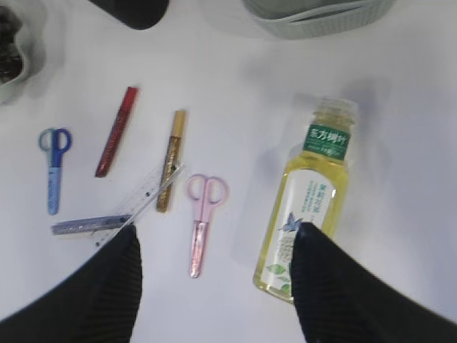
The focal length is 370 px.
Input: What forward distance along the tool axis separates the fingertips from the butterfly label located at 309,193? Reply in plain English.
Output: Looking down the gripper's axis, the fingertips are behind the butterfly label located at 309,193 by 7.8 inches.
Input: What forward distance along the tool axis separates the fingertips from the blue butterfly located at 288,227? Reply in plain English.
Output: Looking down the gripper's axis, the fingertips are behind the blue butterfly located at 288,227 by 7.5 inches.
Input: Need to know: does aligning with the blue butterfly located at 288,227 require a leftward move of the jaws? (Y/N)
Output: N
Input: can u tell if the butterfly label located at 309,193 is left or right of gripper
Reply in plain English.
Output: Measured against the claw, the butterfly label located at 309,193 lies right.
